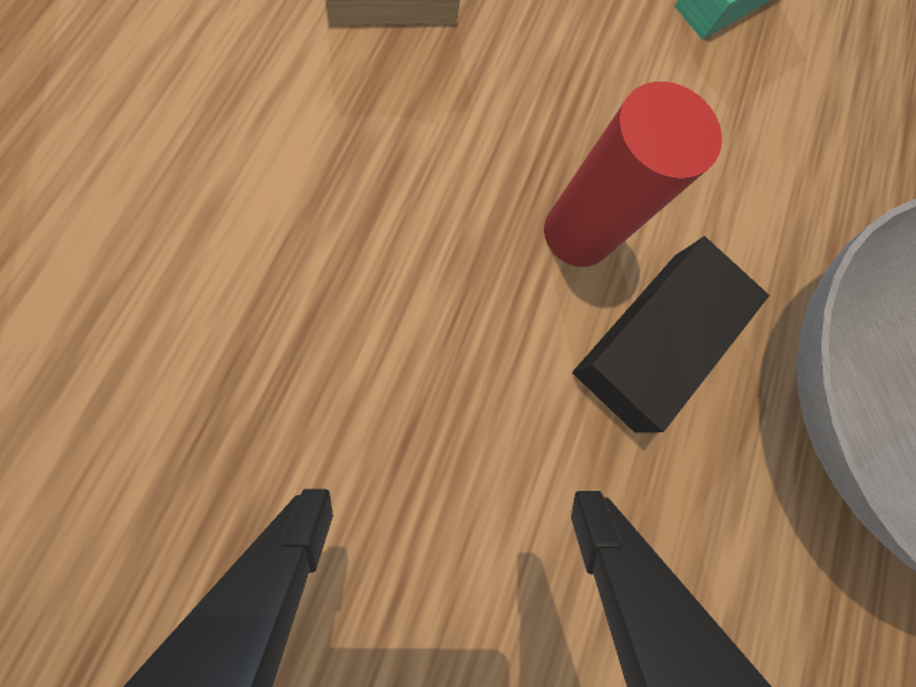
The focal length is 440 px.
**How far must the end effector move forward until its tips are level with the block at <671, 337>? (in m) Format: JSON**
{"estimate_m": 0.085}

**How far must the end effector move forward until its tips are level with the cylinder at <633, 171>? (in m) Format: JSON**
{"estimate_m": 0.069}

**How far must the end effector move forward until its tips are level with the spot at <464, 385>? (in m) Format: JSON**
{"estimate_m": 0.082}

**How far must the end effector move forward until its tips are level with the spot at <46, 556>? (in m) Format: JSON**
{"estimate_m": 0.027}

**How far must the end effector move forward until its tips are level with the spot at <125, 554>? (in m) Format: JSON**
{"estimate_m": 0.030}

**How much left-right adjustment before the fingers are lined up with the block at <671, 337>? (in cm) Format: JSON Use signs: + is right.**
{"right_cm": 9.2}

